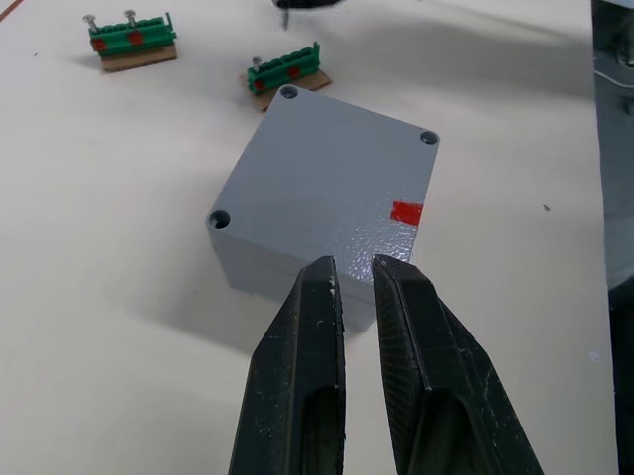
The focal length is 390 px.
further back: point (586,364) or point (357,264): point (586,364)
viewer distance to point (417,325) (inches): 2.7
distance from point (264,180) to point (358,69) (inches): 5.9
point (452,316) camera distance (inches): 2.8
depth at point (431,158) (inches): 6.1
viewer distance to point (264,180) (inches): 5.6
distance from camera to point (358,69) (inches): 10.0
